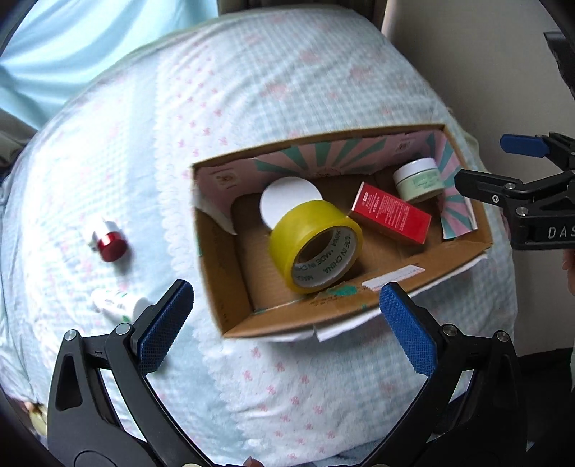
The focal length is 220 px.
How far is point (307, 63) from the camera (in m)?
0.390
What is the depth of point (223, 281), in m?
0.222
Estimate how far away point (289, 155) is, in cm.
23.5
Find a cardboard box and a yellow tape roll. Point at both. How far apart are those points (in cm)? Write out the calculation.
Cardboard box: pixel (252, 302), depth ≈ 26.8 cm
Yellow tape roll: pixel (312, 221), depth ≈ 20.8 cm
Gap across the image ≈ 12.4 cm
Depth gap = 26.8 − 20.8 = 6.0 cm
Straight-line distance = √(gap across the image² + depth gap²) = √(12.4² + 6.0²) = 13.8 cm
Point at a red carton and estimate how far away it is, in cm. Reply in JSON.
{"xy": [378, 209], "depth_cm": 25.0}
